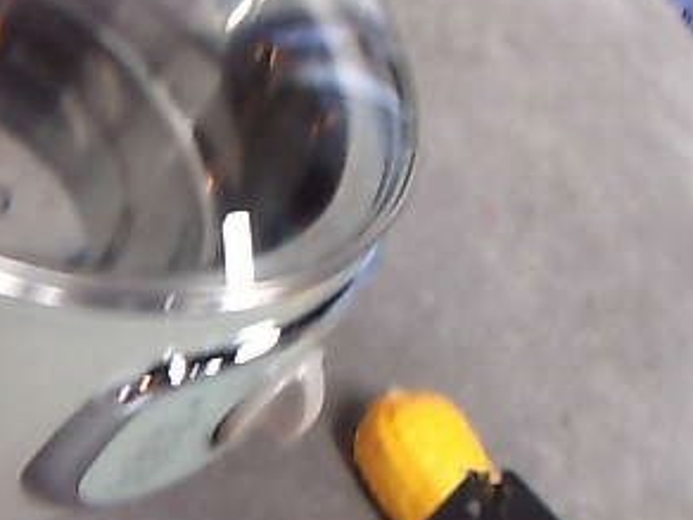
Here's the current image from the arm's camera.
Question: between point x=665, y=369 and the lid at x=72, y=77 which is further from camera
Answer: point x=665, y=369

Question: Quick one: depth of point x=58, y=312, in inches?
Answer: 9.1

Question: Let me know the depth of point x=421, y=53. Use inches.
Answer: 25.9

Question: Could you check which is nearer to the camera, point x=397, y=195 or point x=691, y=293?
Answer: point x=397, y=195

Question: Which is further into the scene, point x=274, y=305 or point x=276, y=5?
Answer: point x=276, y=5

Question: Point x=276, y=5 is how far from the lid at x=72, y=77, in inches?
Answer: 3.4

